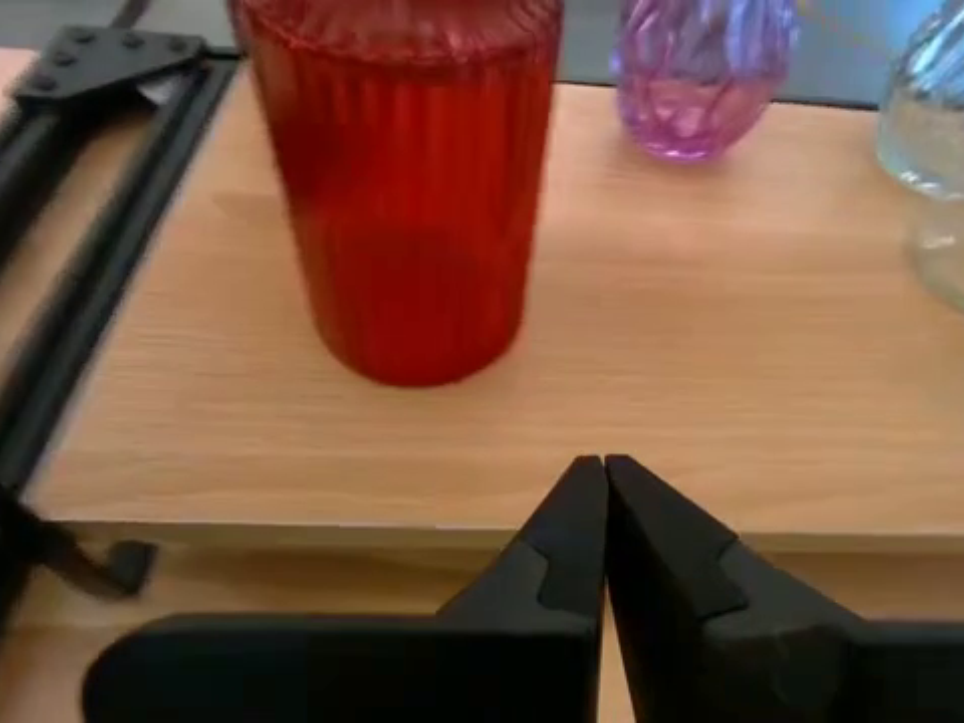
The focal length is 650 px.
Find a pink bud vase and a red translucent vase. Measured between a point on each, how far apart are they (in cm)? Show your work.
Pink bud vase: pixel (703, 49), depth ≈ 20.8 cm
Red translucent vase: pixel (404, 83), depth ≈ 11.0 cm
Offset across the image ≈ 9.3 cm
Depth offset = 20.8 - 11.0 = 9.8 cm
Total distance = sqrt(offset across the image^2 + depth offset^2) = sqrt(9.3^2 + 9.8^2) = 13.5 cm
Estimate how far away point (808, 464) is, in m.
0.18
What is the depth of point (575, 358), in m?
0.19
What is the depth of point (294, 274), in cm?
19.5
